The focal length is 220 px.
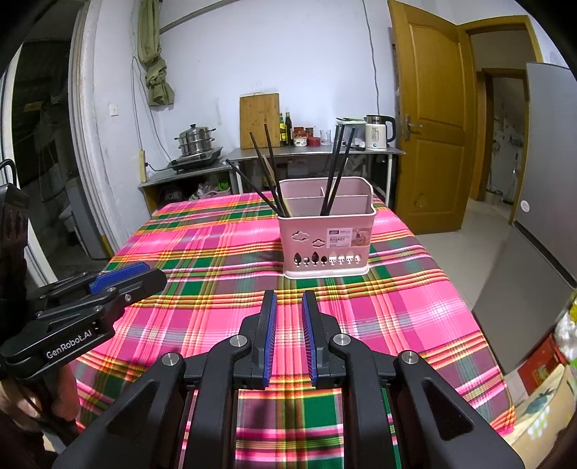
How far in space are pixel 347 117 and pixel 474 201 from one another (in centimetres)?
233.9

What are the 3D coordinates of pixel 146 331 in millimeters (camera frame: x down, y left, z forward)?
(141, 225, 283)

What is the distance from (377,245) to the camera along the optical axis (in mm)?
427

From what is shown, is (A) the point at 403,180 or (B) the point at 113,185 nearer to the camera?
(B) the point at 113,185

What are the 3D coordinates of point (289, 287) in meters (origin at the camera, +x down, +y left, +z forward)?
(0.072, -0.003, 0.353)

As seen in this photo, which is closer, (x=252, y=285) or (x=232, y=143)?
(x=252, y=285)

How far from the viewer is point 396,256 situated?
38.9 cm

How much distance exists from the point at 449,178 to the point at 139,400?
204.9 cm

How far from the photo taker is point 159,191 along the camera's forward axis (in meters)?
1.492

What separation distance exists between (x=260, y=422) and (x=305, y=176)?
168.1cm

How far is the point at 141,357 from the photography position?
0.240m

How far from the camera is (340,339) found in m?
0.080

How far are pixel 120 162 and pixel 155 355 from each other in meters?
1.410

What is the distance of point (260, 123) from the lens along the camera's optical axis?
1.535m

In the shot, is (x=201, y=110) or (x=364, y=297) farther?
(x=201, y=110)

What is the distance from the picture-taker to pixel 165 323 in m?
0.298

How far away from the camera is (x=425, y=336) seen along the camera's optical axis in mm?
239
